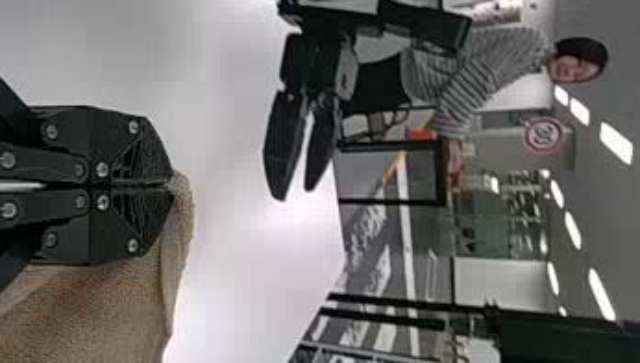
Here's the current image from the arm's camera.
From the lens, the spot at pixel (280, 323) is about sixty-seven centimetres away.
The spot at pixel (616, 234) appears at a camera distance of five hundred forty-eight centimetres.
The distance between the lens and the spot at pixel (459, 113) is one hundred ninety-five centimetres.
In the real scene, the spot at pixel (616, 234) and the spot at pixel (483, 226) are separated by four hundred thirty-nine centimetres, point to point.
Of the spot at pixel (483, 226) and the spot at pixel (276, 62), the more remote from the camera is the spot at pixel (483, 226).
From the lens, the spot at pixel (394, 63) is about two hundred sixteen centimetres away.
The spot at pixel (224, 334) sits fifty-three centimetres from the camera.
